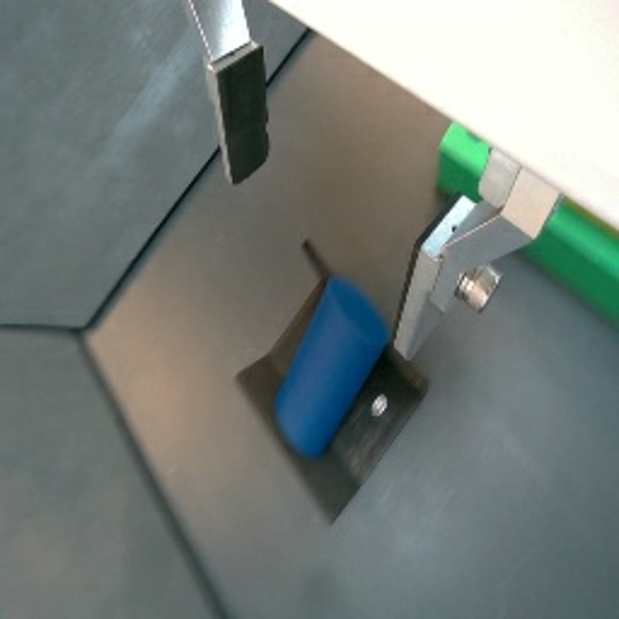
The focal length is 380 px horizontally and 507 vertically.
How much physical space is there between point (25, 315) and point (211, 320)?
205mm

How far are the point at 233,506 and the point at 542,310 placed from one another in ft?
0.963

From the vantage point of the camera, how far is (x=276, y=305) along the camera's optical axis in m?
0.366

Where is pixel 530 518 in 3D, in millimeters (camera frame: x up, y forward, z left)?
(-118, 281, -172)

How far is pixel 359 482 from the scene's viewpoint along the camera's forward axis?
311mm

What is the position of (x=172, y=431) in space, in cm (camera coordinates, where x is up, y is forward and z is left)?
(-9.1, 37.2, 12.8)

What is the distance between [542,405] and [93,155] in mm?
445

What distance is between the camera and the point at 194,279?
0.395 m

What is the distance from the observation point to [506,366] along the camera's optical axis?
0.998 ft

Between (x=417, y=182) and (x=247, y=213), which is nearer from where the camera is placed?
(x=417, y=182)

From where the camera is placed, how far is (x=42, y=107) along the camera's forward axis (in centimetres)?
36.1

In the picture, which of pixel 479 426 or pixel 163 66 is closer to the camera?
pixel 479 426

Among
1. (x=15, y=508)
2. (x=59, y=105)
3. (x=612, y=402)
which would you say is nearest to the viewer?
(x=612, y=402)

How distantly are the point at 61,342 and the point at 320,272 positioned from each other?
30.5cm

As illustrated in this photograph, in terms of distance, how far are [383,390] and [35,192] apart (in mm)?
369

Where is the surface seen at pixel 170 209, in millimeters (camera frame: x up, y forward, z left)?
(84, 417, 146)

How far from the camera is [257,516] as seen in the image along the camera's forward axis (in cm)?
33.5

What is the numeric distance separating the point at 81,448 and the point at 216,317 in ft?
0.517

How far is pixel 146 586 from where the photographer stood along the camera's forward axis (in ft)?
1.032

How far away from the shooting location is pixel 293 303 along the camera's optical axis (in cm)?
36.2

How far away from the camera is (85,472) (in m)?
0.347

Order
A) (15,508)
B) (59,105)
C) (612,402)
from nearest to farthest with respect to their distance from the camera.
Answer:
(612,402), (15,508), (59,105)

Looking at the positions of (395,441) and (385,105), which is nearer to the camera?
(395,441)
